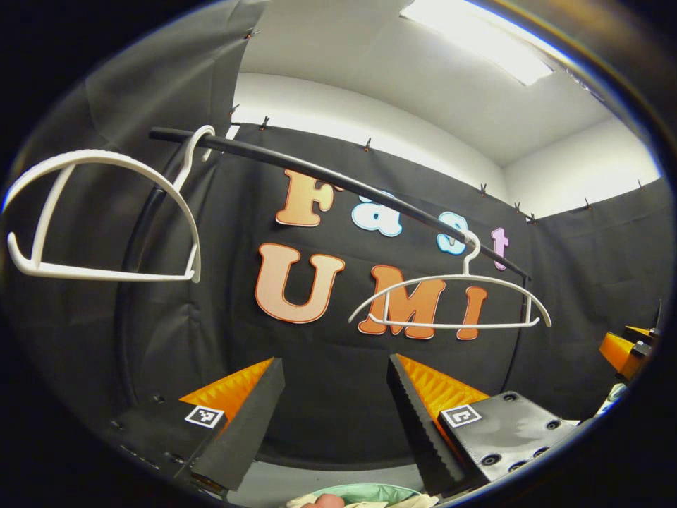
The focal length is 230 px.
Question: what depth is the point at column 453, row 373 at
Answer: 85.6 cm

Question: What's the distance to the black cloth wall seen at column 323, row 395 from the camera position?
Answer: 77.8 cm

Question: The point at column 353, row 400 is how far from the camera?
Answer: 78.1 cm

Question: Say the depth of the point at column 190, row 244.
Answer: 78.3 cm

